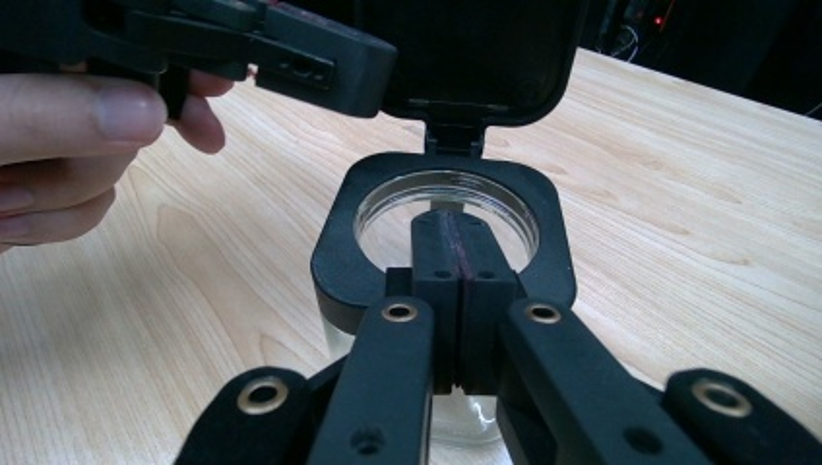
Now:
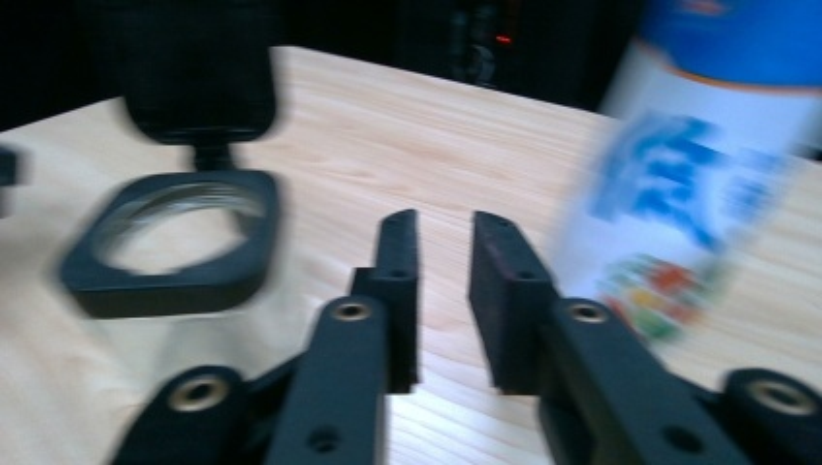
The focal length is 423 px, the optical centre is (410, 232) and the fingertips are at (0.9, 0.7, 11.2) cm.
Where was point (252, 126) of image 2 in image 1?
[517, 109]
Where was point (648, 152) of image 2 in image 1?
out of view
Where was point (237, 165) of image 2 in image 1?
[483, 153]
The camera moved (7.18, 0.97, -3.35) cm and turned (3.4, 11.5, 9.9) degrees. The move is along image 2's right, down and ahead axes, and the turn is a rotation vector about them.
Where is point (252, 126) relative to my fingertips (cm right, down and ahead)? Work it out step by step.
Same point in image 1: (517, 109)
Lens distortion: small
Corrected for the turn = (517, 109) rotated by (-3.4, -11.5, -9.9) degrees = (410, 130)
Shift in x = 410 - 252 = 158 px
Pixels from centre = 410 - 410 = 0 px
Depth = (focal length · move right - pixels from centre · move ahead) / shift = (423 · 7.18 - 0 · (-3.35)) / 158 = (3037.14 - 0) / 158 = 3037.14 / 158 = 19.2 cm
Right of the camera = (x - centre x) · depth / focal length = (252 - 410) · 19.2 / 423 = -7.2 cm
Down from the camera = (y - centre y) · depth / focal length = (126 - 232) · 19.2 / 423 = -4.8 cm
From the fingertips = (right, down, depth) - fingertips = (-7.2, -4.8, 19.2) - (0.9, 0.7, 11.2) = (-8.1, -5.5, 8.0) cm
Between the fingers? no
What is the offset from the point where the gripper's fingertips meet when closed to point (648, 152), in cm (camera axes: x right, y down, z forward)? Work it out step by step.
Same point in image 1: out of view, so can't triangulate
Estimated depth ≈ 14.1 cm
Right of the camera = (x - centre x) · depth / focal length = (648 - 410) · 14.1 / 423 = 7.9 cm
Down from the camera = (y - centre y) · depth / focal length = (152 - 232) · 14.1 / 423 = -2.7 cm
From the fingertips = (right, down, depth) - fingertips = (7.9, -2.7, 14.1) - (0.9, 0.7, 11.2) = (7.0, -3.4, 2.9) cm
Between the fingers? no
